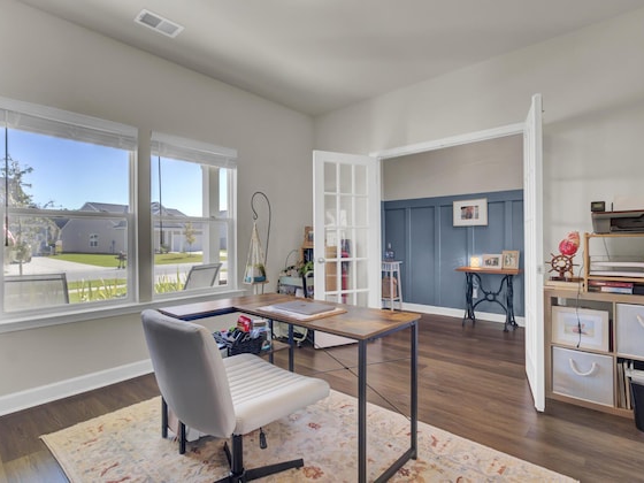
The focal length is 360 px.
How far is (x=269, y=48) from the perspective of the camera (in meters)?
3.03

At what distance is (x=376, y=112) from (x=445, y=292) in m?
2.87

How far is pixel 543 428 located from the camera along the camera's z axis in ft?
7.01

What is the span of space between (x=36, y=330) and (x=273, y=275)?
2.21m

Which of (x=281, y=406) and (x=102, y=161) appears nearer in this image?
(x=281, y=406)

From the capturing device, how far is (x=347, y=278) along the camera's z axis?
12.6ft

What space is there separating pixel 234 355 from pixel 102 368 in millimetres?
1395

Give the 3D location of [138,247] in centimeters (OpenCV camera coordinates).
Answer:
(-155, 5, 302)

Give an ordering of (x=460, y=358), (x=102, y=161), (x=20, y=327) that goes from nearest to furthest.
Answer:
1. (x=20, y=327)
2. (x=102, y=161)
3. (x=460, y=358)

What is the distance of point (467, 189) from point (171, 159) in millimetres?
3935

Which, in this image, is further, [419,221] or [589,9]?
[419,221]

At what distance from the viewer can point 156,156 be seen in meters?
3.15

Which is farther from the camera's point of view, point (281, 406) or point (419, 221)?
point (419, 221)

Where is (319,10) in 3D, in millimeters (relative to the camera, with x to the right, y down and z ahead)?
(-20, -1653, 2545)

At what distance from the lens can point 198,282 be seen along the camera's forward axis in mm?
3506

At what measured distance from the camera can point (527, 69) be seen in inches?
117

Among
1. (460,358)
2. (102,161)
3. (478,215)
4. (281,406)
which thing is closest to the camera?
(281,406)

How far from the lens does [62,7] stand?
8.18 feet

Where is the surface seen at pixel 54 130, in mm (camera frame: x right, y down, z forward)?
(-1942, -807, 2593)

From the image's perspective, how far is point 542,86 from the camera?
291 cm

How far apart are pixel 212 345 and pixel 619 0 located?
336 cm

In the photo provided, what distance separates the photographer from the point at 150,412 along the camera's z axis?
2363 mm

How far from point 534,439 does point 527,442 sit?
54mm
